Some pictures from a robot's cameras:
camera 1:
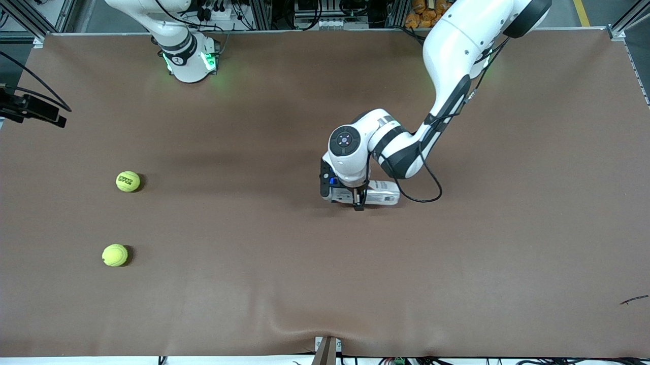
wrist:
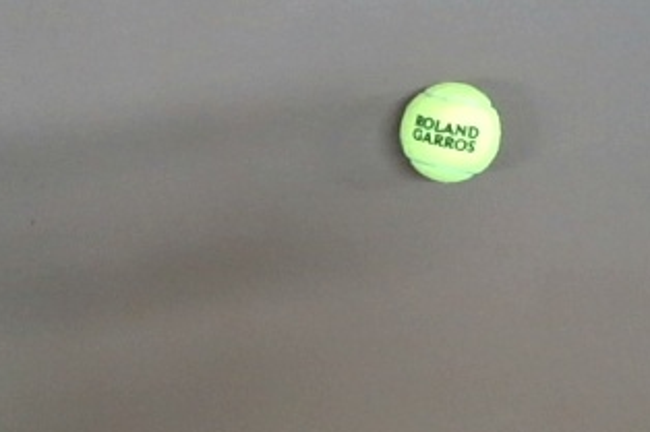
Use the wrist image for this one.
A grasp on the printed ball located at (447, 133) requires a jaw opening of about 6.9 centimeters.
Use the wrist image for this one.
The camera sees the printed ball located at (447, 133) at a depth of 52.8 centimeters.
